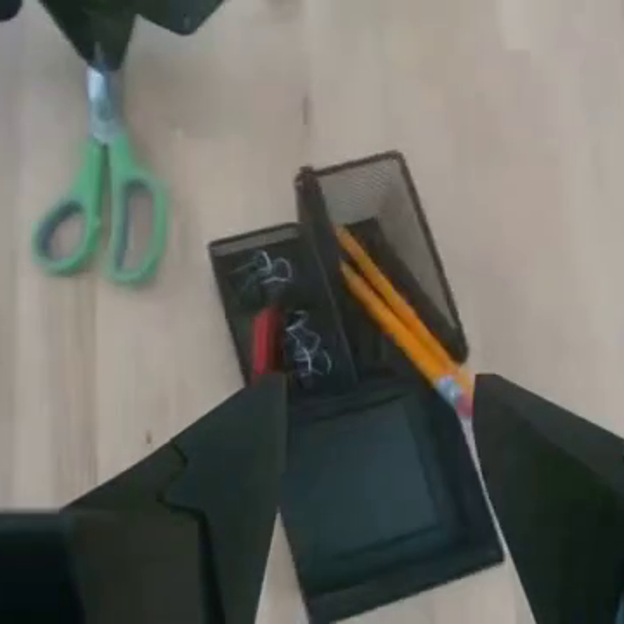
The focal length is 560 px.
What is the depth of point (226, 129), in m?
0.370
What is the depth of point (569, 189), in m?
0.377
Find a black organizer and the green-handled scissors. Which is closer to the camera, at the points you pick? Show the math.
Black organizer: pixel (389, 522), depth ≈ 32.6 cm
Green-handled scissors: pixel (106, 146), depth ≈ 36.2 cm
Compare the depths: 32.6 < 36.2
Closer: black organizer
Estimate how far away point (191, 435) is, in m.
0.075
